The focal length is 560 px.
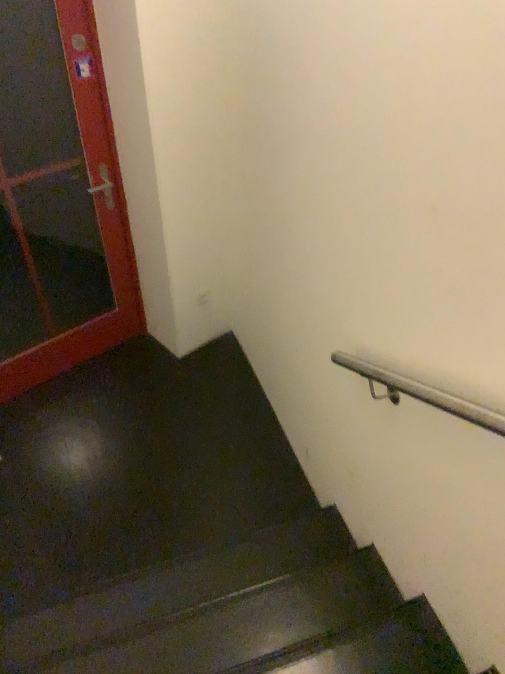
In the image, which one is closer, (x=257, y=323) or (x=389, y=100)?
(x=389, y=100)

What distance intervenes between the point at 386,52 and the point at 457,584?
1.33 meters

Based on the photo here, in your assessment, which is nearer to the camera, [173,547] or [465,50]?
[465,50]

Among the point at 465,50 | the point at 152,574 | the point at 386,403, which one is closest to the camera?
the point at 465,50

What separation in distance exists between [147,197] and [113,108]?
41 cm

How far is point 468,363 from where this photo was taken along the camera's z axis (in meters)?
1.22

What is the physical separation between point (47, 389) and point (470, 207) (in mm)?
2464

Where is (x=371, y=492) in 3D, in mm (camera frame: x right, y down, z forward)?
(411, 558, 1929)

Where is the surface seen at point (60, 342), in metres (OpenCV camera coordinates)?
(-1.03, 0.07, 3.03)

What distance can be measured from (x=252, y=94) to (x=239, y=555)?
5.73 feet

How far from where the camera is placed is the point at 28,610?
196 cm

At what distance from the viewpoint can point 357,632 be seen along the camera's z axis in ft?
5.32

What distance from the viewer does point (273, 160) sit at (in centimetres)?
209

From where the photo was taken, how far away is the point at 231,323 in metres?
3.32

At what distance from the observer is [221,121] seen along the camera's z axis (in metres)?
2.55

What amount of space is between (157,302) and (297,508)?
134 centimetres

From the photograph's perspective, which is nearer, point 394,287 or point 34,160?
point 394,287

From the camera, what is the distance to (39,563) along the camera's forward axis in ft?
7.28

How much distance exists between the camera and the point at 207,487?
2.53 meters

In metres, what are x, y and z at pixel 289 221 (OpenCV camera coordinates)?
(0.14, -0.40, 2.06)

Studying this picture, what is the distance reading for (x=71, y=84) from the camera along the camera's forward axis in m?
2.46

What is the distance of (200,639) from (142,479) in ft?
3.11

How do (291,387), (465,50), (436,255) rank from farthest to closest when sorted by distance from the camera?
1. (291,387)
2. (436,255)
3. (465,50)
